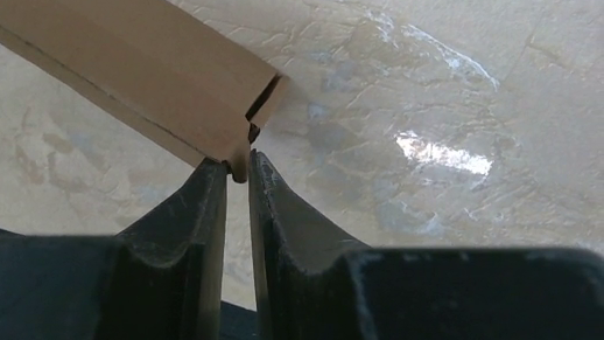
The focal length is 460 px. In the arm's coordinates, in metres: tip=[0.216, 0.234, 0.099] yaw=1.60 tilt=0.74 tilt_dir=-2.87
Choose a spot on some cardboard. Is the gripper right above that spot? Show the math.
Cardboard: at (131, 51)
Going straight down, the gripper lands at: (235, 161)
Error right in the image: about -0.037 m
Error up in the image: about 0.035 m
Image right, in the arm's axes = (cos(yaw), sin(yaw)) = (cos(1.60), sin(1.60)) = (-0.029, 1.000)
Image up, in the arm's axes = (-sin(yaw), cos(yaw)) = (-1.000, -0.029)
Move = error right * image right + error up * image up = -0.037 * (-0.029, 1.000) + 0.035 * (-1.000, -0.029) = (-0.034, -0.038) m
New position = tip + move = (0.216, 0.234) + (-0.034, -0.038) = (0.182, 0.196) m
Length of the move = sqrt((-0.034)^2 + (-0.038)^2) = 0.051 m
Lined up (within 0.02 m)? 0.051 >= 0.02, so no
